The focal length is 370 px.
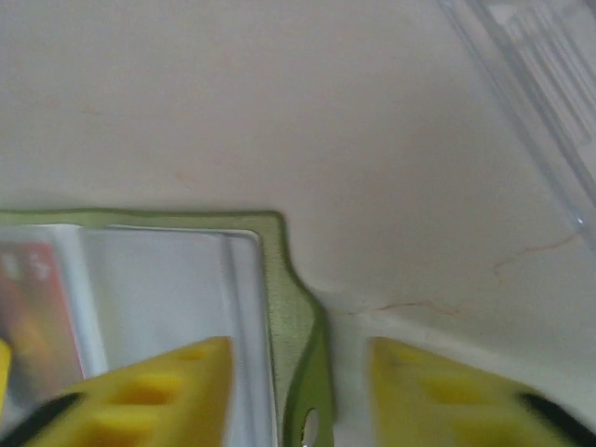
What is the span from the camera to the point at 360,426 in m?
0.122

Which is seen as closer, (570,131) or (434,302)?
(570,131)

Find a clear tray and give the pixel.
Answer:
[540, 103]

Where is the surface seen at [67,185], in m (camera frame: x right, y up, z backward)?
(-0.092, 0.015, -0.146)

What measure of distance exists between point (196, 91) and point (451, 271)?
0.302ft

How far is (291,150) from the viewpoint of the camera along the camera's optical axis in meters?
0.106

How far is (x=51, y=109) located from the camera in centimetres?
13.9

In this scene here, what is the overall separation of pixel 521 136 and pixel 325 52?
5.2 centimetres

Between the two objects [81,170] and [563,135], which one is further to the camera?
[81,170]

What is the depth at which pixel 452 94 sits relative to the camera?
3.44 inches

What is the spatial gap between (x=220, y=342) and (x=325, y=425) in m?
0.057

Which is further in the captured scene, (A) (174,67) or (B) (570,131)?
(A) (174,67)

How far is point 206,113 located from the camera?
4.49 inches

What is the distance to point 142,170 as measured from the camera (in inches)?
5.10

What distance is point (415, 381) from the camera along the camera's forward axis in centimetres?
6.9

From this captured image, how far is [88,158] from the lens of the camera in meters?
0.138

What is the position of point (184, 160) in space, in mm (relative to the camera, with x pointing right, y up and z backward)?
(-37, 21, -122)

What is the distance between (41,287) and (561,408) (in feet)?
0.627
